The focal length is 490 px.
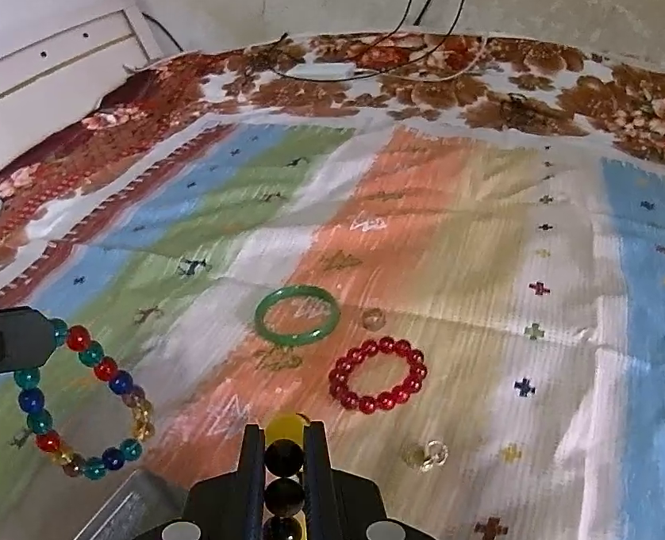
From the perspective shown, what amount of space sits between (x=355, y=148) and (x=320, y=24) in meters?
0.581

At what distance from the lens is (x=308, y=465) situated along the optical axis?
9.9 centimetres

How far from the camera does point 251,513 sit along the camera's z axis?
8.1cm

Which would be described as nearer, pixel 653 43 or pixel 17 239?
pixel 17 239

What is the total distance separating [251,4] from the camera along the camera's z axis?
1.100 meters

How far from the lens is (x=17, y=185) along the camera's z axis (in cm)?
74.9

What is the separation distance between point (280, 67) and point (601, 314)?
35.04 inches

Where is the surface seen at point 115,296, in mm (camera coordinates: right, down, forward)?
(-220, 24, 462)

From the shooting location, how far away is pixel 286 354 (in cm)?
38.1

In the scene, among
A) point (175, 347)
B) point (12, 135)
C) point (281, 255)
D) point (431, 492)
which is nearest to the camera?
point (431, 492)

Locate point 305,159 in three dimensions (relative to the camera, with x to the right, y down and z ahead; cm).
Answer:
(-3.7, -15.5, 67.3)

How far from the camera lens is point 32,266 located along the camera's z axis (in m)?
0.546

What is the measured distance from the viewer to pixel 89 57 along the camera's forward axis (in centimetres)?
106.4

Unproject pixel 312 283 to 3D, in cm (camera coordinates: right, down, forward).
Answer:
(-1.9, 1.2, 45.4)

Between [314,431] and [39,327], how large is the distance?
0.092m

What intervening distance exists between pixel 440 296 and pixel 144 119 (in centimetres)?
78.6

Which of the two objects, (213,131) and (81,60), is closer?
(213,131)

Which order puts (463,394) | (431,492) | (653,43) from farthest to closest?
(653,43)
(463,394)
(431,492)

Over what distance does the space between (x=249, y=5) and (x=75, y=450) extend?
113.9 centimetres

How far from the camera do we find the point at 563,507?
0.809ft

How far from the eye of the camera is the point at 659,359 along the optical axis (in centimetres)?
32.6

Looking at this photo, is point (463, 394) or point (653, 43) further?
point (653, 43)

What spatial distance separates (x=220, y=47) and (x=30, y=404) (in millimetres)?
1271
